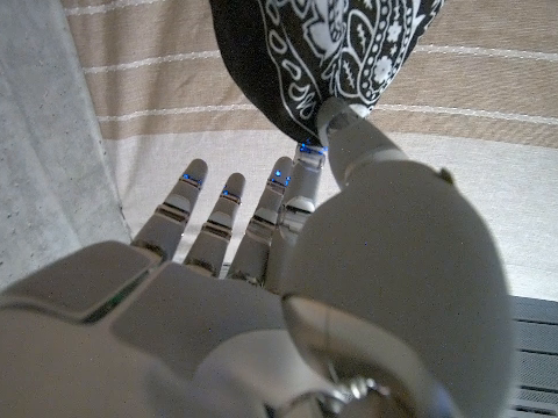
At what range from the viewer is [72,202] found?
65.4cm

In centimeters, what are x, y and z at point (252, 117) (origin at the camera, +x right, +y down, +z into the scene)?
(-6.6, -20.8, 64.7)

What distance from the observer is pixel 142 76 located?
2.055 ft

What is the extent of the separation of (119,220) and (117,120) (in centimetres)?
30.9

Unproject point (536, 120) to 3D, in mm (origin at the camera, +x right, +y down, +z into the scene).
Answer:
(568, -180, 594)

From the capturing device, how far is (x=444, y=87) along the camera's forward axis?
22.81 inches

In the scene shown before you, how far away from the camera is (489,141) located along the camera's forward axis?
62.3cm

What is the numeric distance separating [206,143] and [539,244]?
96.3 cm

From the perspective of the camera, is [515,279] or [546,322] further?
[546,322]

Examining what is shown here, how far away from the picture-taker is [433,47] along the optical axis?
0.55 m

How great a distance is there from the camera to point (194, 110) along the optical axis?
65.2 cm

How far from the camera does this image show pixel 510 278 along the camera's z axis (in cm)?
81.1

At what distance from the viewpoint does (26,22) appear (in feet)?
1.72

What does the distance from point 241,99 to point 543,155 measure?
2.368ft

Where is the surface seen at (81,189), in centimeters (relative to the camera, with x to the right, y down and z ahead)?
(-53.2, -4.7, 68.4)

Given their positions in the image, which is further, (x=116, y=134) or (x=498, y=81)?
(x=116, y=134)

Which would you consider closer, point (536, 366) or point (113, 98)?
point (113, 98)

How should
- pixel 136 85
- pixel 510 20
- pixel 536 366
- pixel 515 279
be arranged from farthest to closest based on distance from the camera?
pixel 536 366 > pixel 515 279 > pixel 136 85 > pixel 510 20

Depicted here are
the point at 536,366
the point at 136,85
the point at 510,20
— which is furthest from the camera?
the point at 536,366

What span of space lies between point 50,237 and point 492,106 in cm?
104.5

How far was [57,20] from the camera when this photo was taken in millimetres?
581

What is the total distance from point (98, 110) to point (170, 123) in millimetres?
197

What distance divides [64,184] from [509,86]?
3.405 ft
